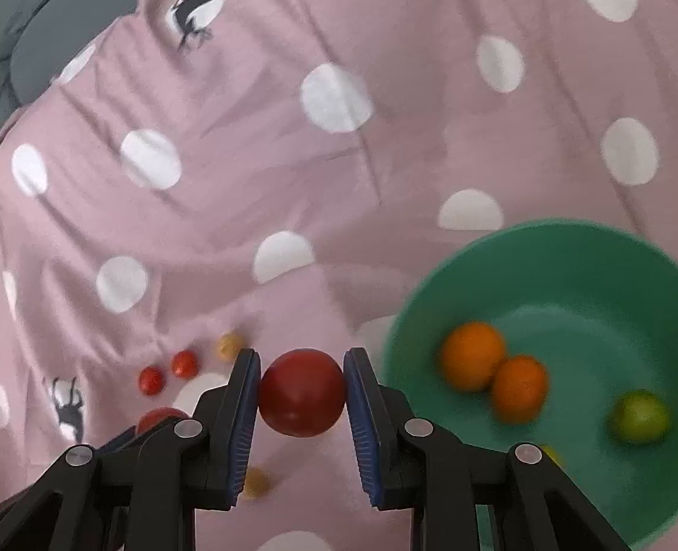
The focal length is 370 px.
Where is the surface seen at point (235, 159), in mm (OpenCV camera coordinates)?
(-101, -115, 344)

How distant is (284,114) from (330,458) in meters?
0.300

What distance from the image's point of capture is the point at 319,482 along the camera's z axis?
0.224m

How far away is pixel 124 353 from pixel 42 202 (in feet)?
0.742

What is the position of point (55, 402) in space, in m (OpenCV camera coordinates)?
(-0.324, 0.154, 0.317)

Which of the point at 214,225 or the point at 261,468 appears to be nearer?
the point at 261,468

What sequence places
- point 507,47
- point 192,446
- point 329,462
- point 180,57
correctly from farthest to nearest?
point 507,47 → point 180,57 → point 329,462 → point 192,446

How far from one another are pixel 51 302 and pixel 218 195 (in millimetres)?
262

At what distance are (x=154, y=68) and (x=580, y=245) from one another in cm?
40.6

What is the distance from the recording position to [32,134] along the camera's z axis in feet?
1.024

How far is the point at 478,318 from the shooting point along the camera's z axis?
0.250m

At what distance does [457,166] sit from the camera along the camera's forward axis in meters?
0.373

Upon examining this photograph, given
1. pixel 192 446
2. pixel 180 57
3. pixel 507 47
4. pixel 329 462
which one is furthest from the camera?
pixel 507 47

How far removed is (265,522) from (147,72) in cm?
41.6

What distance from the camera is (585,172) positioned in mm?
309

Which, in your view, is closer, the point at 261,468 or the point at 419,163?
the point at 261,468

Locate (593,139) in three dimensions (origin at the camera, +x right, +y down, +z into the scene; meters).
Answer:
(0.270, -0.137, 0.300)

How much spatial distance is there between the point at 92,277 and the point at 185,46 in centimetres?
29.1

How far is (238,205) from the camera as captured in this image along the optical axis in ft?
1.220

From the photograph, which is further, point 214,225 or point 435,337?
point 214,225

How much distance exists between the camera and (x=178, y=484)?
2.30 inches

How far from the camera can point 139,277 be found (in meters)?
0.390

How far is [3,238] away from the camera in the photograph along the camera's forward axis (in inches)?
13.71
